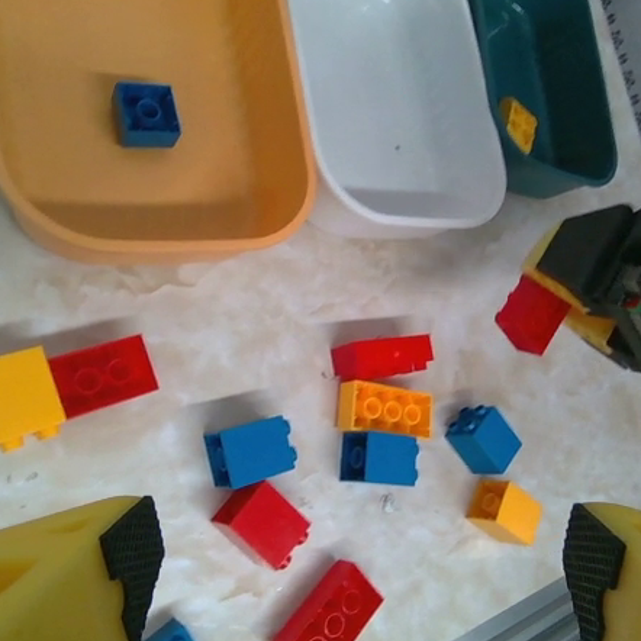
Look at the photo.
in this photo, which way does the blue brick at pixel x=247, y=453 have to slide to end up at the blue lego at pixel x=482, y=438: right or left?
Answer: right
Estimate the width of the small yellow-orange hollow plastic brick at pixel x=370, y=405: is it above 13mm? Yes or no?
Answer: yes
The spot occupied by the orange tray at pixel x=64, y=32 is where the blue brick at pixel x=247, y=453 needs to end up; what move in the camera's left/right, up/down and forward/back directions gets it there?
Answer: 114mm left; 243mm up; 23mm forward
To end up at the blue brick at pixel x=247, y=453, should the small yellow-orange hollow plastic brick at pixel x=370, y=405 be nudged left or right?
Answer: left
